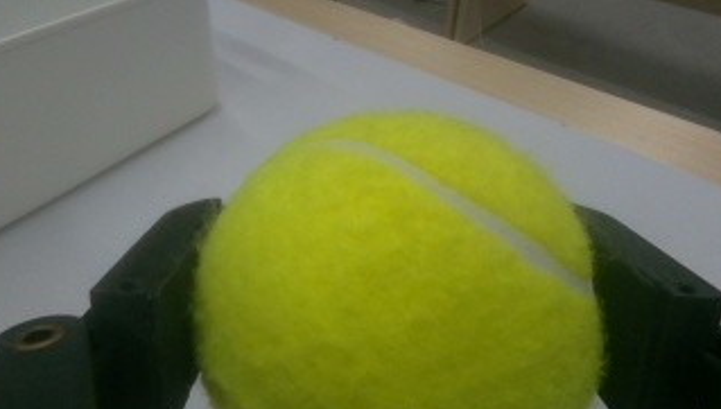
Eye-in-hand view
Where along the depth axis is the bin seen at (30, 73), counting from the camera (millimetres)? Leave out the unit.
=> 227
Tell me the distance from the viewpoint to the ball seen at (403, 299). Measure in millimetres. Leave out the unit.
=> 63
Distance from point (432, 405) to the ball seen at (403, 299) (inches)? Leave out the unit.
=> 0.5
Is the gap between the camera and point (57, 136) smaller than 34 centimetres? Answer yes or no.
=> Yes
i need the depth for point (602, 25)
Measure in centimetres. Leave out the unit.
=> 196.5
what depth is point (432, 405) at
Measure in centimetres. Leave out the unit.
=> 6.3
